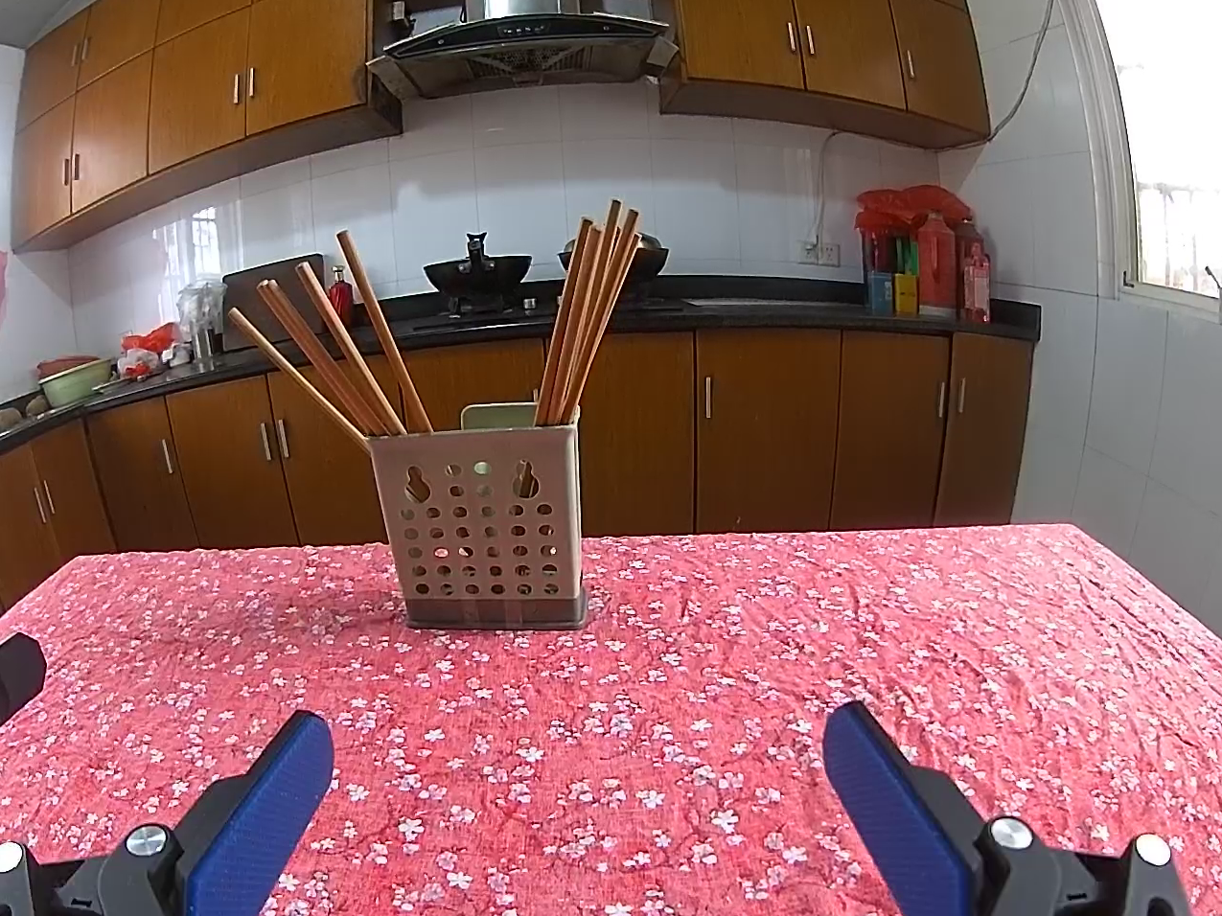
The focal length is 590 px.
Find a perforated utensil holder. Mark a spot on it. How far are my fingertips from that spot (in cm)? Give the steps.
Where the fingertips would meet: pixel (584, 704), depth: about 12.9 cm
Perforated utensil holder: pixel (482, 505), depth: about 35.5 cm
Forward = object depth - fingertip depth = 35.5 - 12.9 = 22.6 cm
Right of the fingertips: about -6.0 cm
Down from the fingertips: about -5.9 cm
Straight-line distance = sqrt(forward^2 + right^2 + down^2) = sqrt(22.6^2 + (-6.0)^2 + (-5.9)^2) = 24.1 cm
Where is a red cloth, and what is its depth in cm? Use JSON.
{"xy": [583, 903], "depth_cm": 20.3}
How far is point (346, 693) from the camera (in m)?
0.330
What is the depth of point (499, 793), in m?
0.260
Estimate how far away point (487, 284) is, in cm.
146.9
